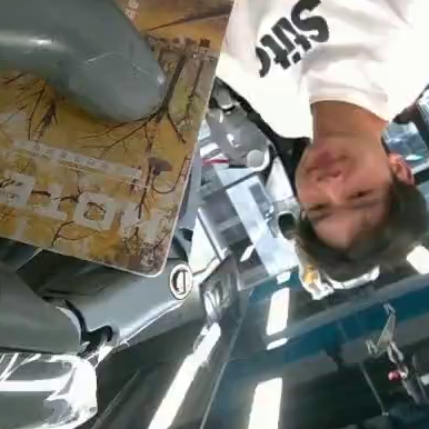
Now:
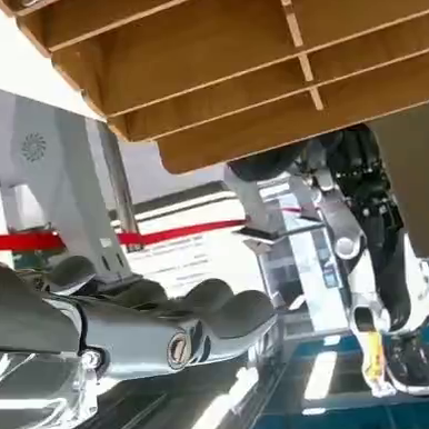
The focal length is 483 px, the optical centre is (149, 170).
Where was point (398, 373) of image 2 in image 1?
[332, 273]
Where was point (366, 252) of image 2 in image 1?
[277, 161]
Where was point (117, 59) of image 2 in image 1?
out of view
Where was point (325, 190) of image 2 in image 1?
[225, 109]
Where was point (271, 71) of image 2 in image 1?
out of view
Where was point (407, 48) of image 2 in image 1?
out of view
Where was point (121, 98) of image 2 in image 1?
out of view
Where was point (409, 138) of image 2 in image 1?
out of view
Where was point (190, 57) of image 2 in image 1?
out of view
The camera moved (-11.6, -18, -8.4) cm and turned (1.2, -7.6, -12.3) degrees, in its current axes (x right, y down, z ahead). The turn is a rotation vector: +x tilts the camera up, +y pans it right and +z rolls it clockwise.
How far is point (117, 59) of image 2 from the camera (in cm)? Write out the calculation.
Same point in image 1: out of view, so can't triangulate
Depth by eye ~ 25.6 cm
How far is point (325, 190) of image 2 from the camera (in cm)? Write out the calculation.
Same point in image 1: (225, 109)
Lens distortion: small
Corrected for the turn = (225, 109) rotated by (-1.2, 7.6, 12.3) degrees = (302, 142)
Shift in y = 142 - 190 = -48 px
Pixels from centre = 142 - 170 = -28 px
Depth = (focal length * move down - pixels from centre * move ahead) / shift = (483 * (-18) - (-28) * (-8.4)) / (-48) = (-8694 - 235.2) / (-48) = -8929.2 / (-48) = 186.0 cm
